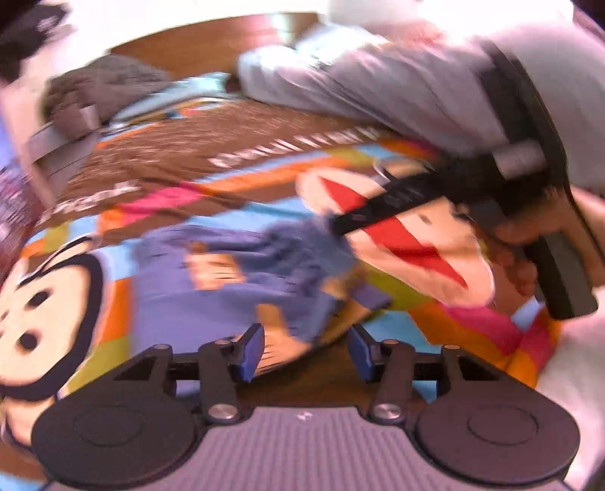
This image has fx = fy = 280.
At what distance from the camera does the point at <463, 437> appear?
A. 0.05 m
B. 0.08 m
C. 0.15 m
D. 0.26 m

A

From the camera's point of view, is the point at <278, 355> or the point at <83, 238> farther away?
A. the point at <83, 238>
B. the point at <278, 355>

A

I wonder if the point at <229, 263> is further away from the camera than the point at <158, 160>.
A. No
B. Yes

A

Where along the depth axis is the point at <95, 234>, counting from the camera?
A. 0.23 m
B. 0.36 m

B

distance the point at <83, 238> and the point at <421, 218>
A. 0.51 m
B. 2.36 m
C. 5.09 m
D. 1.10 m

A

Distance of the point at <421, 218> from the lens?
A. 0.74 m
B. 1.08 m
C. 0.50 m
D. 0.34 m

D

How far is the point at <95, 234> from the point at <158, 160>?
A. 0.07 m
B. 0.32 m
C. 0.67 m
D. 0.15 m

B

